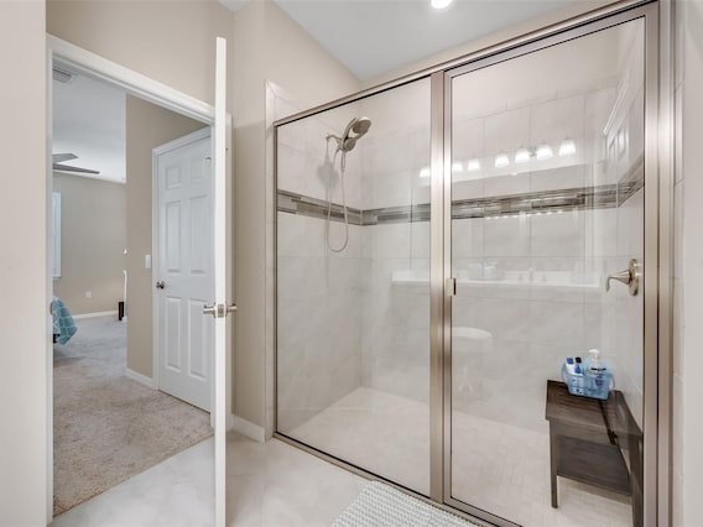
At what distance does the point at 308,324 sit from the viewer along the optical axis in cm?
224

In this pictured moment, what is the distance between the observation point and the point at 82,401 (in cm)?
265

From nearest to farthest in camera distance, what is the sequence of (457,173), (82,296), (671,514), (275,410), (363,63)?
1. (671,514)
2. (457,173)
3. (275,410)
4. (363,63)
5. (82,296)

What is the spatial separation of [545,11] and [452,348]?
2.21 meters

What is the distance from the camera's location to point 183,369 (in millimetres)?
2674

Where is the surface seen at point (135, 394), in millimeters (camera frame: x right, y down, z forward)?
(-1747, 1056, 2811)

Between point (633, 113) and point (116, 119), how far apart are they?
455 centimetres

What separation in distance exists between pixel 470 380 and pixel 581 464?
0.53m

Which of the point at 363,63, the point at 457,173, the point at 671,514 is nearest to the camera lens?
the point at 671,514

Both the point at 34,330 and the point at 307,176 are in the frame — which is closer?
the point at 34,330

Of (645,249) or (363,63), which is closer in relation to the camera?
(645,249)

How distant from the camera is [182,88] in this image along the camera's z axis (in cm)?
198

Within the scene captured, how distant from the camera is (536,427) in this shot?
1.70m

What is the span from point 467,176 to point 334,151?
0.90 metres

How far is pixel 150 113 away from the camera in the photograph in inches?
115

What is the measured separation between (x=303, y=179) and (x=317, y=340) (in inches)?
41.0

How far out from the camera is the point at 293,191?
7.23 feet

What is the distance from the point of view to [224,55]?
1331mm

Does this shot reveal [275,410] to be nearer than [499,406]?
No

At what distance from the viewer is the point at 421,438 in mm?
1779

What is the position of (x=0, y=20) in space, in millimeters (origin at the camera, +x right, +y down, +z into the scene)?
(-1100, -762, 1087)

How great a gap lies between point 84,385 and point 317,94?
10.1 feet

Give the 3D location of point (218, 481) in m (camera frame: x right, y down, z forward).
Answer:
(-0.52, 0.85, 1.36)
